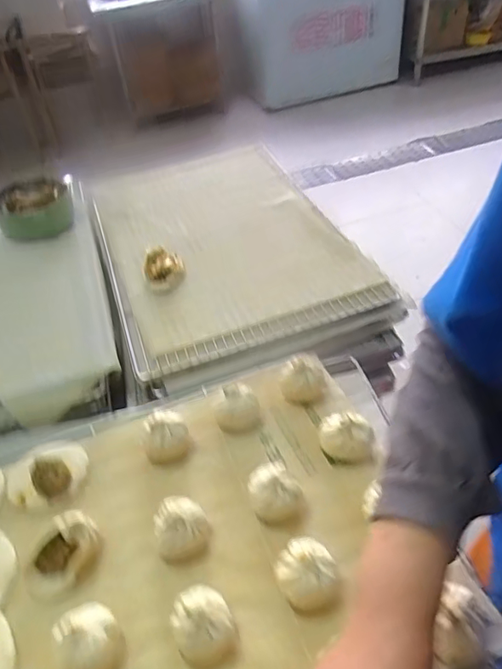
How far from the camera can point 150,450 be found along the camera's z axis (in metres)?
0.62

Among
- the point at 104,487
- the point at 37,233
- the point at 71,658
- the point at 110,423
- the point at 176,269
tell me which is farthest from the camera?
the point at 37,233

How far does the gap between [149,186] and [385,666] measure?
3.198ft

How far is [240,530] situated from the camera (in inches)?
21.95

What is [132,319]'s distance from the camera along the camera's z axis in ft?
2.69

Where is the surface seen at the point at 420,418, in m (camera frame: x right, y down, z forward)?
(0.124, 0.062, 0.390)

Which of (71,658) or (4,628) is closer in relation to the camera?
(71,658)

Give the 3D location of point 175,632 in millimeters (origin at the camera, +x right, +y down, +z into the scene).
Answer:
(-65, 257, 458)

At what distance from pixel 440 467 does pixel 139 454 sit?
15.19 inches

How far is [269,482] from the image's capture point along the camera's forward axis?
1.768 feet

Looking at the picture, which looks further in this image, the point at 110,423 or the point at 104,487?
the point at 110,423

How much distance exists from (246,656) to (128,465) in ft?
0.82

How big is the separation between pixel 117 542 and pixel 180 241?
0.59 m

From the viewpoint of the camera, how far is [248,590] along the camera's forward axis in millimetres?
498

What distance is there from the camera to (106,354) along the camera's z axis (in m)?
0.76

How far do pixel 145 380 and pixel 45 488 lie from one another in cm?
19.0

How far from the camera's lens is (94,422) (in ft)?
2.22

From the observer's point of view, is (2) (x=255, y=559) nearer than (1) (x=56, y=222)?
Yes

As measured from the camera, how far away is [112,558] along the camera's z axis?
544mm

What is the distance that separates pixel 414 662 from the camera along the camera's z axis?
0.32 m

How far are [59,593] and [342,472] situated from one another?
315 mm

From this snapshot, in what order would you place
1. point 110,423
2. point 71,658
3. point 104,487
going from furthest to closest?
point 110,423 > point 104,487 > point 71,658

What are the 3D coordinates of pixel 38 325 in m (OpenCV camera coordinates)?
(-0.318, -0.013, 0.783)
